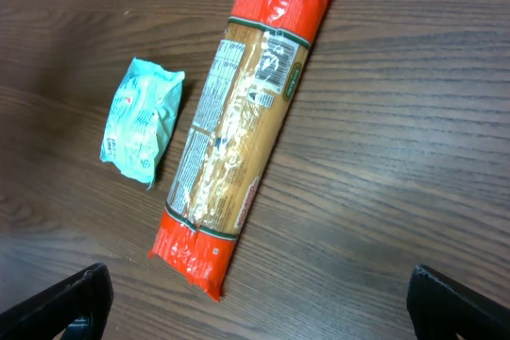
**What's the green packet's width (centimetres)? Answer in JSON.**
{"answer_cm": 7.0}

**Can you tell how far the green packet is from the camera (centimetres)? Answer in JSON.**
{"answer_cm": 31.7}

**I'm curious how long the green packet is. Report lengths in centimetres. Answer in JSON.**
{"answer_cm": 12.6}

